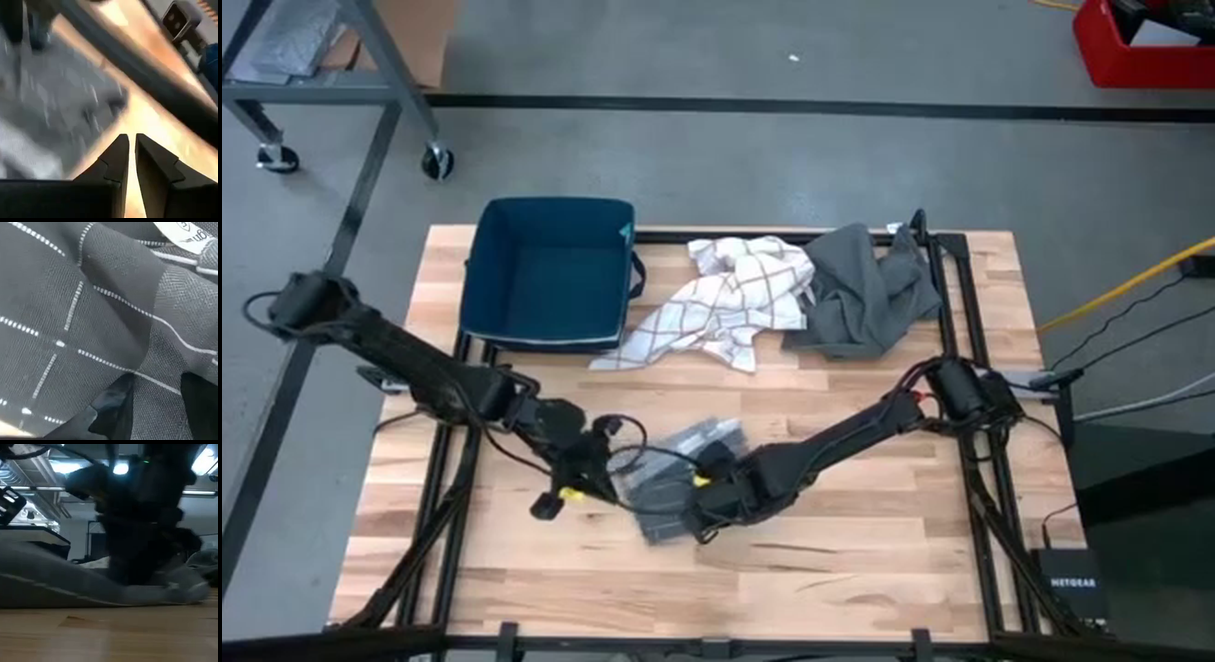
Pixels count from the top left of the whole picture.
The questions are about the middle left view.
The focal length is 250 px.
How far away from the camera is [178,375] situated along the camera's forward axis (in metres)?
0.102

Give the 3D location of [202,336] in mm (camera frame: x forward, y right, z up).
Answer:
(90, 35, -2)

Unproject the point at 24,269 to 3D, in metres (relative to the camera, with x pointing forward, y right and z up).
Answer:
(0.116, -0.037, 0.027)

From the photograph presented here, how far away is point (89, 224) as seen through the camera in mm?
106

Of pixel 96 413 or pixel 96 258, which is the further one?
pixel 96 258

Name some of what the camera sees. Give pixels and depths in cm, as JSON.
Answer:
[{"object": "white label", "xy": [181, 231], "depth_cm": 10.0}, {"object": "towel", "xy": [155, 375], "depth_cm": 10.5}]

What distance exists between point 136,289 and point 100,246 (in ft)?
0.078

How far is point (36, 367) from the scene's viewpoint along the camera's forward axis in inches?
4.70

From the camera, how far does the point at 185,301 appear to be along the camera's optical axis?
0.297 ft

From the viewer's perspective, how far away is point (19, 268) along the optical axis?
117 millimetres

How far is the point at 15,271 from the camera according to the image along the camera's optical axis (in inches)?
4.62

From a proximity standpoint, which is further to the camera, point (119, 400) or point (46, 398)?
point (46, 398)

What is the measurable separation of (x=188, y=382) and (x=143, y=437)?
33mm

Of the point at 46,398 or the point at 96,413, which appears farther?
the point at 46,398

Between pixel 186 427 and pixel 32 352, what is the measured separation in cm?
7.7

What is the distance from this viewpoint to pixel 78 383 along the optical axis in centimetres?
11.6

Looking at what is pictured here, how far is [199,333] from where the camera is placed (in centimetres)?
9.0

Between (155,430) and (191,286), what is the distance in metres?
0.062
